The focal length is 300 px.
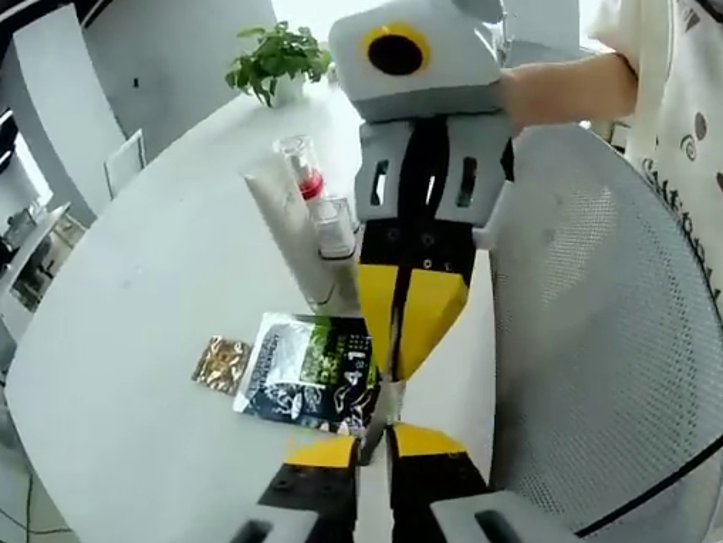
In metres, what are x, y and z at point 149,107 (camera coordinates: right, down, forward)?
(-2.212, -1.757, 2.204)

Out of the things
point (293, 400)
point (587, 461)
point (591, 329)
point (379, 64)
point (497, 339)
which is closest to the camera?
point (379, 64)

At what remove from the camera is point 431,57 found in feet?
0.320

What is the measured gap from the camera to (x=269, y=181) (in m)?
0.190

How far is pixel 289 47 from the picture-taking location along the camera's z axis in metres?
0.781

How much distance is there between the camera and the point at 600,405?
0.151m

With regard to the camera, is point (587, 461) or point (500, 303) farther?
point (500, 303)

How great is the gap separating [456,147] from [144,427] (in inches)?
15.89

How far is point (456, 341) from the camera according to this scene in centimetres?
26.7

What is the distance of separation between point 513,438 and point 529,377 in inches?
2.41

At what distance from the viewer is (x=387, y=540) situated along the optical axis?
0.523 ft

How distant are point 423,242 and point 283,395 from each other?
0.211 meters

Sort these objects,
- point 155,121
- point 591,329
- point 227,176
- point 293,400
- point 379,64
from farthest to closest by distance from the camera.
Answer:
1. point 155,121
2. point 227,176
3. point 293,400
4. point 591,329
5. point 379,64

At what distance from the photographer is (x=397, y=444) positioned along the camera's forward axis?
0.086m

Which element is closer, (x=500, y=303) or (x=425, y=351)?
(x=425, y=351)

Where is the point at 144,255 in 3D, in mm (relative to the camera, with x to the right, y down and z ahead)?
(-432, -39, 483)

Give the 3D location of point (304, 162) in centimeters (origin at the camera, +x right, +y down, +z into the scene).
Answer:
(-4.9, -9.4, 24.5)

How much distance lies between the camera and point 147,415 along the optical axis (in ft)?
0.849

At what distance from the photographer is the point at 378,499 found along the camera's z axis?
0.185 metres

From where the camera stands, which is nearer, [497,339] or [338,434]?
[338,434]

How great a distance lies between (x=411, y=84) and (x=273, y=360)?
0.875 feet

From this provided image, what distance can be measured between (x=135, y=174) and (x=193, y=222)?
3.345ft

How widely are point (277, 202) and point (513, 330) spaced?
9.90 inches
